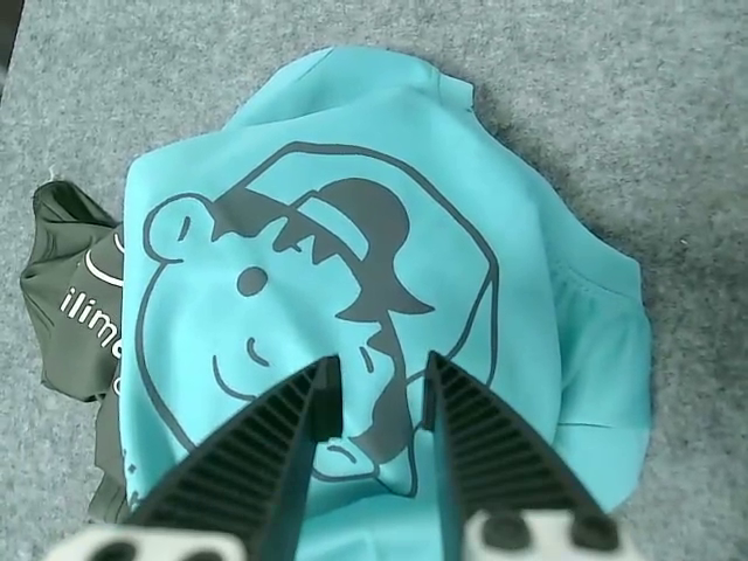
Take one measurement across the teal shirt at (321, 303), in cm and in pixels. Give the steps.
Physical size ≈ 20.0 cm
Opposite edges: (123, 303), (642, 303)
Size in pixels = 642 − 123 = 519 px
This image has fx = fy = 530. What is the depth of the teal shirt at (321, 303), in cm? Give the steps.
Distance from the camera = focal length × physical size ÷ size in pixels = 530 × 20.0 ÷ 519 = 20.4 cm
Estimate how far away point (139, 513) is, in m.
0.08
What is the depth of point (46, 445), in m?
0.33
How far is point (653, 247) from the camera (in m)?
0.25
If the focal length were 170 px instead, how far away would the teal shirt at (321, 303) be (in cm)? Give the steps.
Distance from the camera = focal length × physical size ÷ size in pixels = 170 × 20.0 ÷ 519 = 6.6 cm
